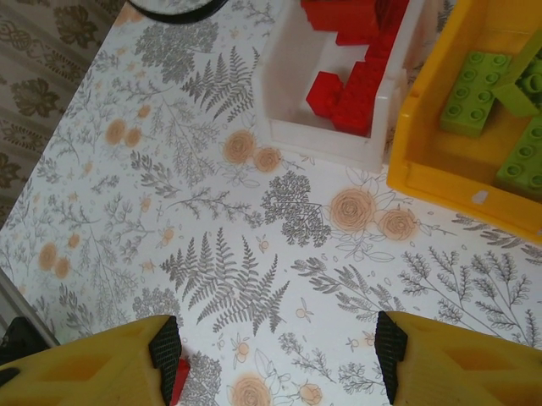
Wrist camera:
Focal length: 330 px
Question: the orange-yellow bin located at [411, 169] further than 10 cm from cam
Return a boolean.
Answer: True

Question: depth from camera for point [375, 254]
I need it in cm.
Answer: 28.3

Question: Can you tell me whether point [441, 272] or point [28, 368] is closer to the camera?
Answer: point [28, 368]

Question: Tell me whether point [119, 42] is closer to the camera than point [374, 94]. Return a boolean.
Answer: False

Question: From where the camera is, is point [324, 200] the more distant one compared to point [24, 340]? Return a boolean.
Answer: False

Question: how far apart point [24, 340] and the orange-yellow bin located at [411, 169]
I need it in cm.
Answer: 49.4

